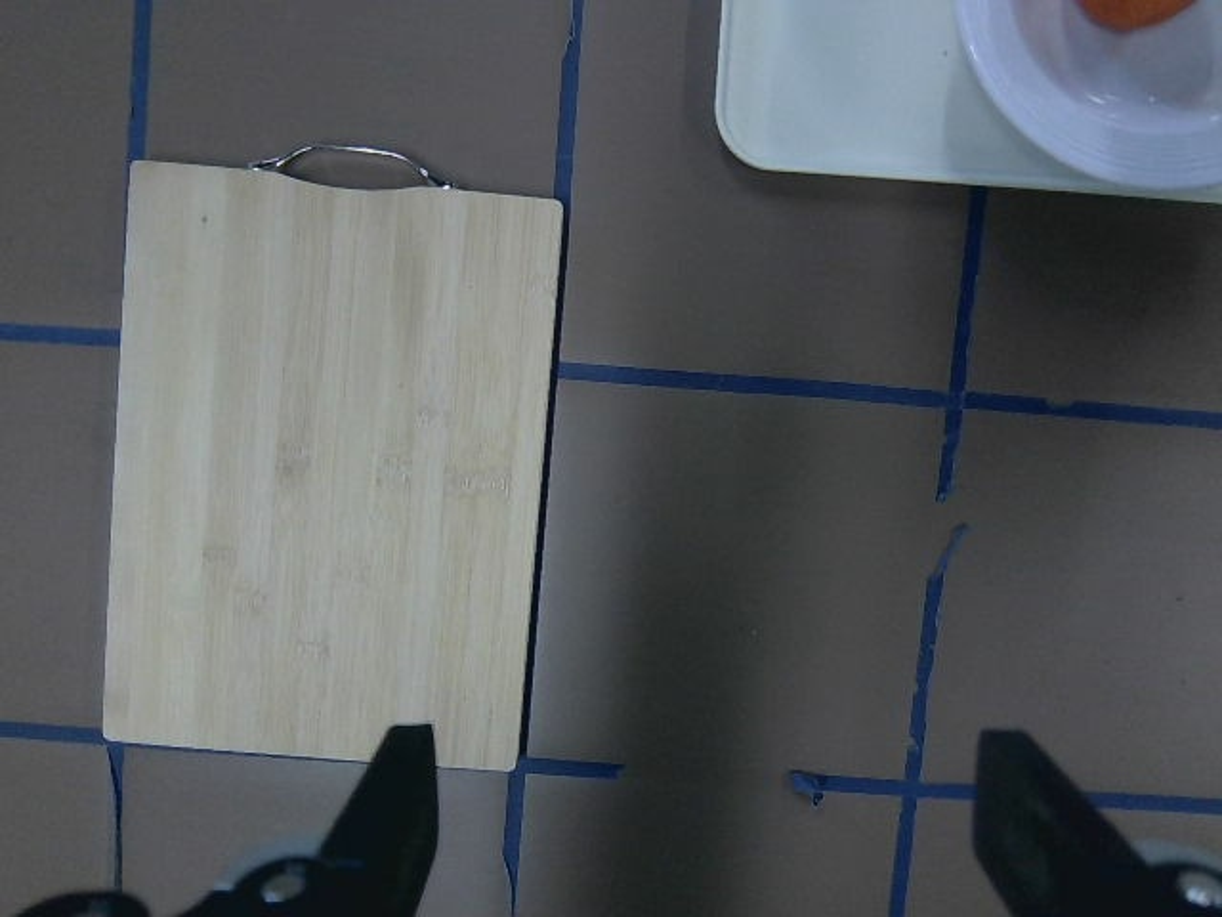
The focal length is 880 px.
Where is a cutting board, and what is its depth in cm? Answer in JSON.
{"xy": [337, 352], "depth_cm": 50.1}
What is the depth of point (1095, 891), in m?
0.111
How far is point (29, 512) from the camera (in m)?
0.516
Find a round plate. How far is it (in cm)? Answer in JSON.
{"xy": [1121, 104], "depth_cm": 50.5}
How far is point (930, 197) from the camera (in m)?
0.512
